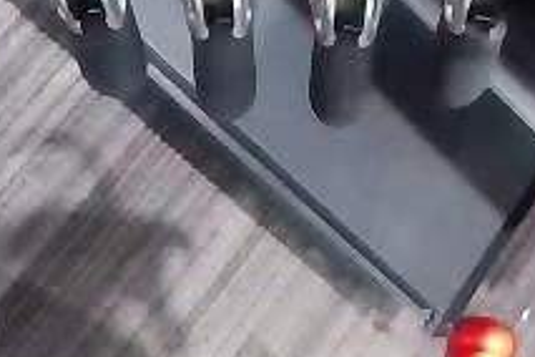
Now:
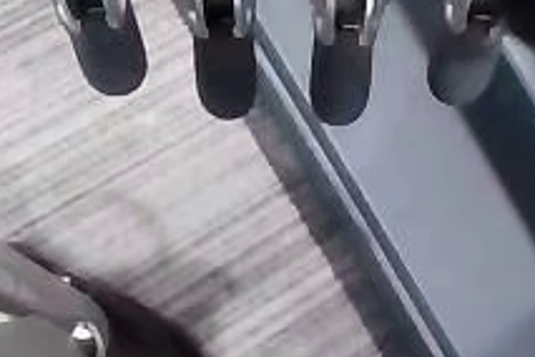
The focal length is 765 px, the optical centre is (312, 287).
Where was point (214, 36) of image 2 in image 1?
on the gripper
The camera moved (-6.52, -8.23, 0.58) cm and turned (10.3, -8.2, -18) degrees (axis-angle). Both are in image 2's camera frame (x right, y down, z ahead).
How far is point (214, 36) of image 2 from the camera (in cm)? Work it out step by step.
Match in image 1: it moves with the camera, so can't triangulate
Depth ≈ 15.7 cm
